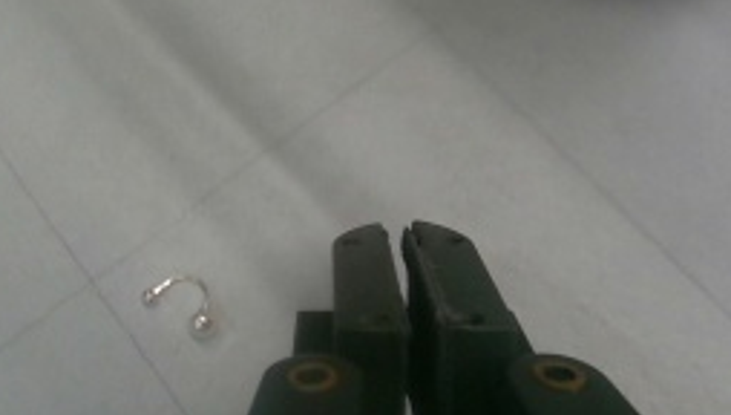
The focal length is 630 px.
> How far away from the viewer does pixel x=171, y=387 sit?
About 0.116 m.
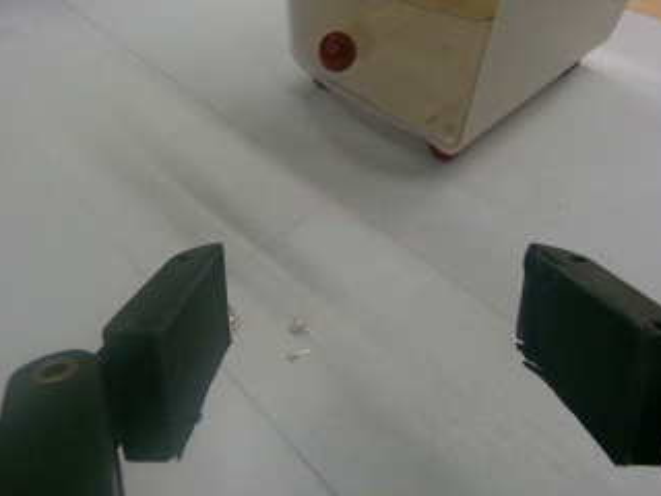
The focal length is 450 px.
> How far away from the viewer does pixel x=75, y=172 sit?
About 0.237 m.
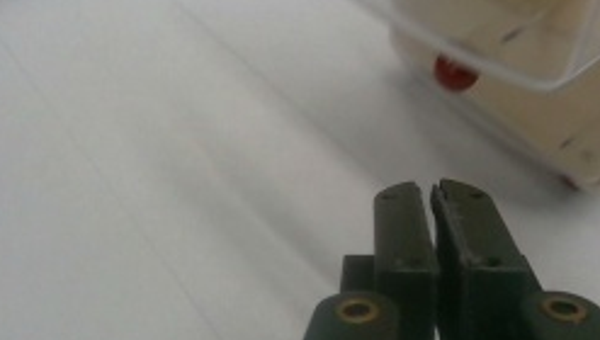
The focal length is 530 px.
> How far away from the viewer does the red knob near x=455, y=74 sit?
About 0.188 m.
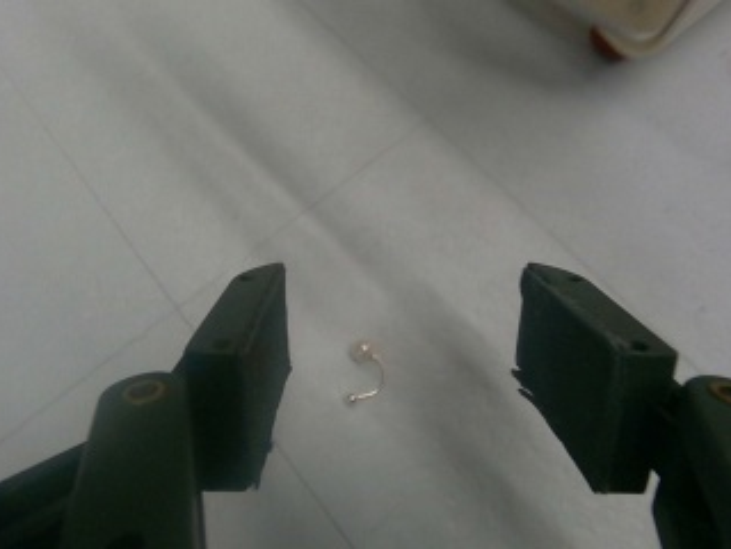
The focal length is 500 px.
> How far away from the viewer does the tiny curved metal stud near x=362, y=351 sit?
About 0.130 m.
